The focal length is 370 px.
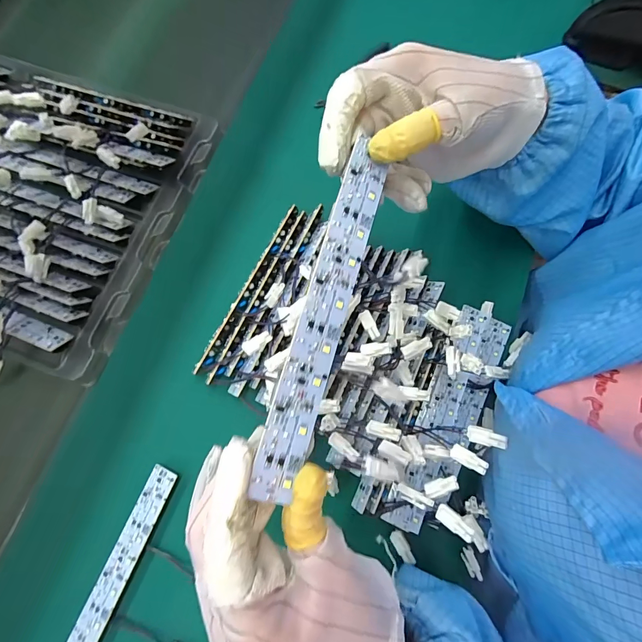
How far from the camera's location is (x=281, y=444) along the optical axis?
0.555ft

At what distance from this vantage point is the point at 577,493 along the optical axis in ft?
0.619

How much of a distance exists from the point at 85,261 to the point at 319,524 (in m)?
0.352

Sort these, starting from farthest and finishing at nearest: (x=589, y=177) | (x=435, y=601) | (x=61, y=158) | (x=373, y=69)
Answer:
(x=61, y=158)
(x=589, y=177)
(x=435, y=601)
(x=373, y=69)

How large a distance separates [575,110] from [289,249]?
0.247 meters

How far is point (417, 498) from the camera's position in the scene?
0.857ft

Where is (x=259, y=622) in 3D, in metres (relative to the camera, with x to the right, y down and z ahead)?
(-0.024, 0.119, 0.146)

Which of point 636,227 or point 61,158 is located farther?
point 61,158

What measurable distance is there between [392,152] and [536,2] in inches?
24.42

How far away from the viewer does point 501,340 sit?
0.353m

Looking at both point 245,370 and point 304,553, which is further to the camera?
point 245,370

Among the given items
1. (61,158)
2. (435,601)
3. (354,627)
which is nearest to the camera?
(354,627)

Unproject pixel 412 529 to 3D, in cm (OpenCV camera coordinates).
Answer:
(7.1, 16.3, 28.9)

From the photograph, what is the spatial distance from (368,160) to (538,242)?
25.1 cm

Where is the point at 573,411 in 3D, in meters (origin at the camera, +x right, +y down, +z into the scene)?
(0.149, 0.053, 0.219)

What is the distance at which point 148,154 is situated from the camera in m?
0.397

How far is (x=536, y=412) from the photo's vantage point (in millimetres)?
222

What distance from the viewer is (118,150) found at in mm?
393

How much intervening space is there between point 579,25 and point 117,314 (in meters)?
0.611

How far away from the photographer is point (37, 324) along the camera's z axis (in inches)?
14.07

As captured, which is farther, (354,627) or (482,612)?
(482,612)

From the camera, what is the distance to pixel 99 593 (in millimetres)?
302

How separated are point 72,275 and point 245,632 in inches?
14.19
